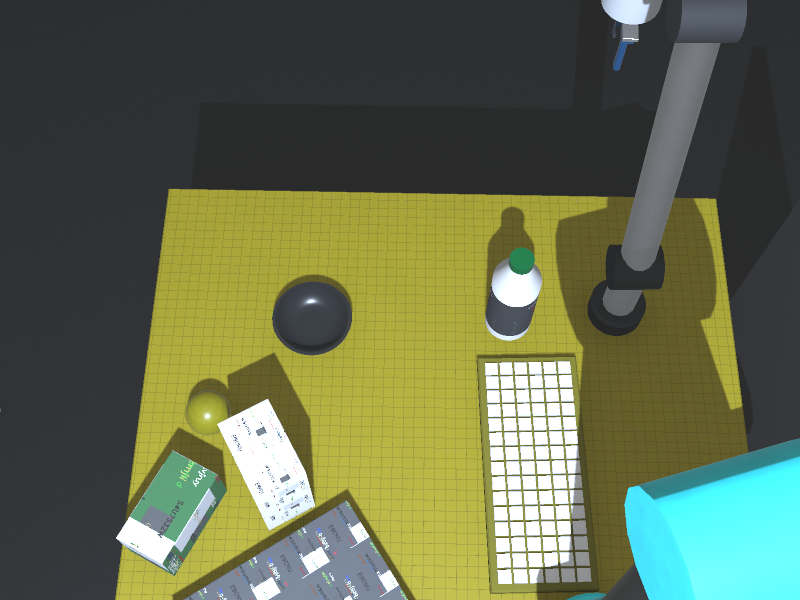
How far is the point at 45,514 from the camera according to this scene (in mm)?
2064

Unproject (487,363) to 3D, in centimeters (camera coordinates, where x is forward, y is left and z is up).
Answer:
(136.1, -11.4, -8.3)

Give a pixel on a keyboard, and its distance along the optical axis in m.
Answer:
(535, 476), 1.300 m

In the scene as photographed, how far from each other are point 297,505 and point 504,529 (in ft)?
0.829

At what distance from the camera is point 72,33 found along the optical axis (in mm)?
2572

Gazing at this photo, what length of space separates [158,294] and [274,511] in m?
0.369

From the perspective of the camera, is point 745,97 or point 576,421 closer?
point 576,421

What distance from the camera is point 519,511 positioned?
4.194ft

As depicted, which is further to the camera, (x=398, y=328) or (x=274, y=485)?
(x=398, y=328)

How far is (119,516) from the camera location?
2.063 m

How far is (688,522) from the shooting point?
0.643 meters

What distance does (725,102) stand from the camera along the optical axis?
249.3 cm

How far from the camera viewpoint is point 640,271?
4.143ft

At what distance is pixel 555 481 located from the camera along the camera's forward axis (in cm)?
129.5

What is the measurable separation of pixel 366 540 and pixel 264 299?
1.198 feet

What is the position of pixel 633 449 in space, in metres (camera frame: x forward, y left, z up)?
(1.330, -0.298, -0.191)

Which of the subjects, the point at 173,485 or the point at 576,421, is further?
the point at 576,421

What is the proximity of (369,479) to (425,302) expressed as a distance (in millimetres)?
256
